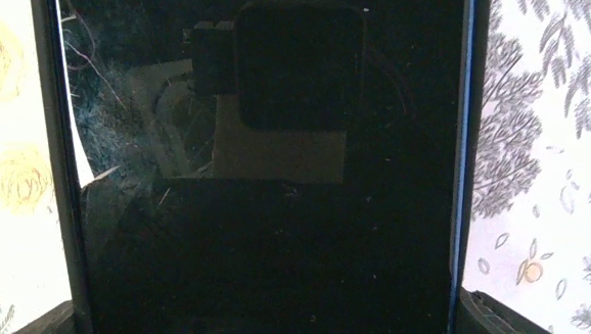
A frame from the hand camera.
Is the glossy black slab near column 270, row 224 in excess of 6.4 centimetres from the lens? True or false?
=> true
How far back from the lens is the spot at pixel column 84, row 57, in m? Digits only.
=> 0.072
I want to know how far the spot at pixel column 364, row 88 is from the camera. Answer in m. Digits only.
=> 0.077
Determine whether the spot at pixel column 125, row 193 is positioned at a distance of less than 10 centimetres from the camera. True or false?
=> true
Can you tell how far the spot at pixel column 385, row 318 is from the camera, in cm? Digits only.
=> 8.7
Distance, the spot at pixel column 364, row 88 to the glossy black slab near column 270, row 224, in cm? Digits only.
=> 3.0
